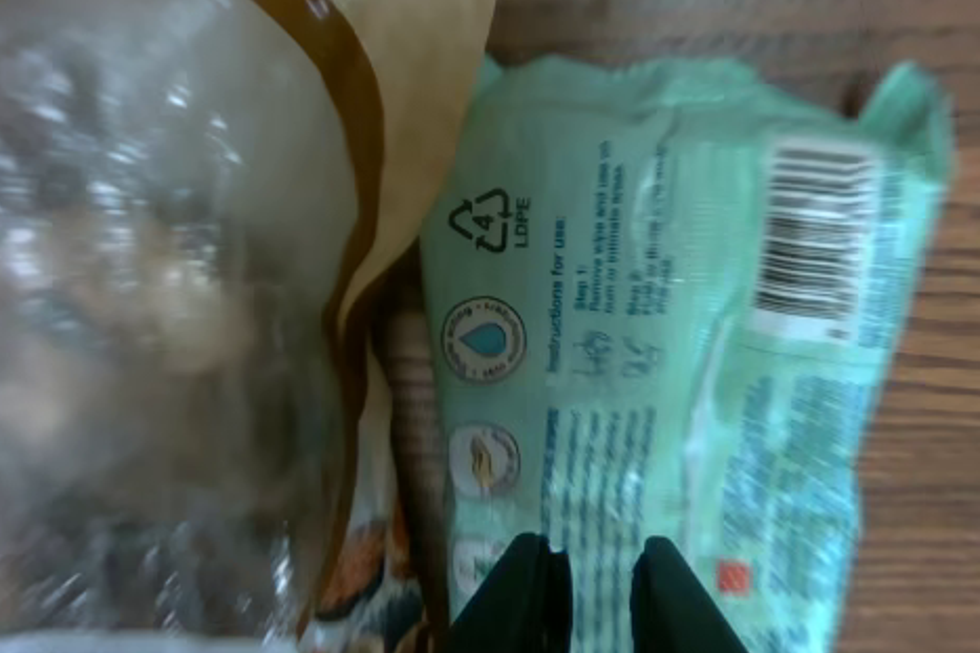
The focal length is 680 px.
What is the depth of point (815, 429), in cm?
10.5
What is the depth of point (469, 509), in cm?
10.7
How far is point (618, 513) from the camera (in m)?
0.113
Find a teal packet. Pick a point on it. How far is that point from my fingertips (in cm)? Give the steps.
Where the fingertips would meet: pixel (585, 570), depth ≈ 9.5 cm
Teal packet: pixel (676, 234), depth ≈ 9.8 cm
Ahead = object depth - fingertip depth = 9.8 - 9.5 = 0.3 cm
Right of the fingertips ≈ 1.3 cm
Down from the fingertips ≈ -4.7 cm
Distance = √(ahead² + right² + down²) = √(0.3² + 1.3² + (-4.7)²) = 4.9 cm
